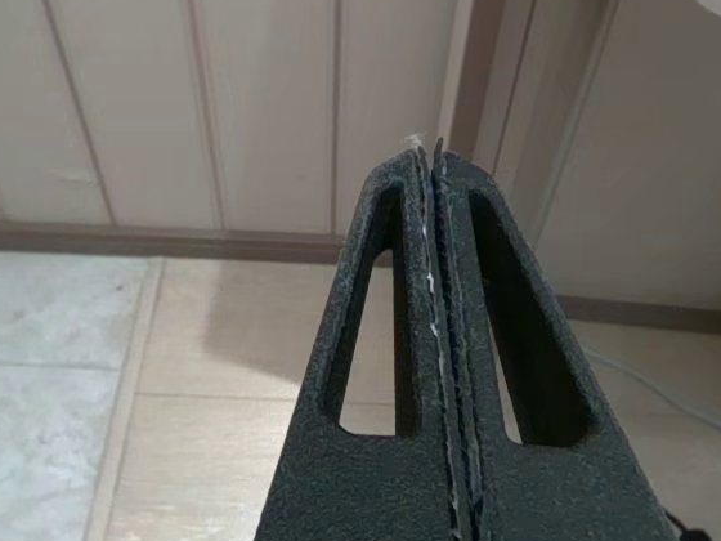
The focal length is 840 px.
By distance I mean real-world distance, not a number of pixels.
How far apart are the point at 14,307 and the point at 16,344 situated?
49mm

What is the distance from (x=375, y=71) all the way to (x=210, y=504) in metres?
0.462

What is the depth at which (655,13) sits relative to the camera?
62.1 centimetres

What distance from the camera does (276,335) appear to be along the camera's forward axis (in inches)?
37.89

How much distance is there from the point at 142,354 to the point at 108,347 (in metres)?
0.041

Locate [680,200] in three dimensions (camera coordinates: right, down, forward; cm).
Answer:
(30.6, -6.8, 80.6)

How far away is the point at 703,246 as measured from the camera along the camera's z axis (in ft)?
2.835

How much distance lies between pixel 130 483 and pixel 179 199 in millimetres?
312

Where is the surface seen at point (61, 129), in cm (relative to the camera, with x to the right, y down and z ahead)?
(-31.5, -14.8, 86.5)

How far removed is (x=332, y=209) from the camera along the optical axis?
3.125 feet

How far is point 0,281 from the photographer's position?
1.000 m

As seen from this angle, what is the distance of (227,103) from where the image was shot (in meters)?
0.812

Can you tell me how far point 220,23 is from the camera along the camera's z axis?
726 millimetres

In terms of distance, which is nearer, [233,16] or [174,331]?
[233,16]

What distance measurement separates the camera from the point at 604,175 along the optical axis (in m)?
0.785

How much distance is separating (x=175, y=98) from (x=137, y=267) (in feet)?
0.889

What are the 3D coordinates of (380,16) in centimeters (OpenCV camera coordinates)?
(1.6, -21.9, 70.6)

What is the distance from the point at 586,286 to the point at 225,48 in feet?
1.574

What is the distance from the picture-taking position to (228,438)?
90.0cm

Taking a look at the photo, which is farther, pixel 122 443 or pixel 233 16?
pixel 122 443

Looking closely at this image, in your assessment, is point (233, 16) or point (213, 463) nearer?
point (233, 16)
